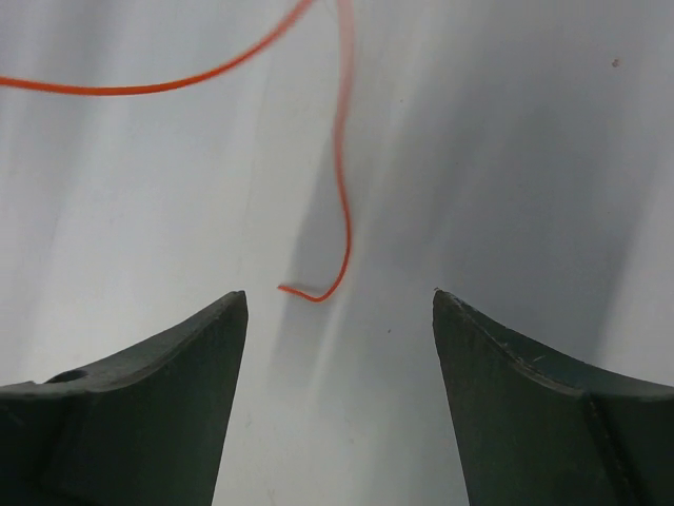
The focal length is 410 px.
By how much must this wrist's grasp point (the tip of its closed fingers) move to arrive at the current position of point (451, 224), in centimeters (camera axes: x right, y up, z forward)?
(4.4, 2.9, 1.3)

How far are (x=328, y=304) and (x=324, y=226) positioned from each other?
3.6 cm

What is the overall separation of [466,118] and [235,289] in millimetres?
139

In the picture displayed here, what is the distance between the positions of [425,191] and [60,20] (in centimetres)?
38.1

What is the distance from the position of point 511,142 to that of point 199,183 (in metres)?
0.171

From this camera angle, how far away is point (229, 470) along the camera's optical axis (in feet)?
0.681

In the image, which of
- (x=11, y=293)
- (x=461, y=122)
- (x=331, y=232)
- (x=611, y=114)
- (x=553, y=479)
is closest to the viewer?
(x=553, y=479)

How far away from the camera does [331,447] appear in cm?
17.9

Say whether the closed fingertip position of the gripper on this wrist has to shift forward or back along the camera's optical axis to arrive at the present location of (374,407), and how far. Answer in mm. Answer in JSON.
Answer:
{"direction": "forward", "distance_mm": 21}

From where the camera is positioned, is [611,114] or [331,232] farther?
[331,232]

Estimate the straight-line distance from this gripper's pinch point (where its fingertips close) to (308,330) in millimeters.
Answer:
48

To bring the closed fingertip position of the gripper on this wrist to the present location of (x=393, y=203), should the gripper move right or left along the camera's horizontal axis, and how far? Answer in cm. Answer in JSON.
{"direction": "right", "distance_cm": 2.3}

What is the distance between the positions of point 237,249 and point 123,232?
0.351ft

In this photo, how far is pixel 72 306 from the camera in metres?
0.299

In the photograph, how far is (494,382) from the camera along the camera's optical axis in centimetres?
9.0

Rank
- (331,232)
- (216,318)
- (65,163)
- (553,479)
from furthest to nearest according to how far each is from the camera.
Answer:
(65,163) → (331,232) → (216,318) → (553,479)

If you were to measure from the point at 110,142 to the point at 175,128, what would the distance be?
0.239ft

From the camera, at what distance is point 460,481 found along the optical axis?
0.494ft

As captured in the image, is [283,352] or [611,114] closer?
[611,114]

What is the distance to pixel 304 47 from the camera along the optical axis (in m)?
0.211

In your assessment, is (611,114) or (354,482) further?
(354,482)

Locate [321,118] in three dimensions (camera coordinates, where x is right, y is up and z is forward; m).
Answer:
(-0.010, 0.067, 0.201)

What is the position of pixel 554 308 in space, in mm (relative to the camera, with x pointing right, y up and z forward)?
(73, -18, 141)

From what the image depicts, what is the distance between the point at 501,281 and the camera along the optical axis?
0.495 feet

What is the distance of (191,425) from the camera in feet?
0.315

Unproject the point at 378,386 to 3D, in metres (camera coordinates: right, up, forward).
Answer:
(0.015, -0.054, 0.171)

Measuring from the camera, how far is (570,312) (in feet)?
0.454
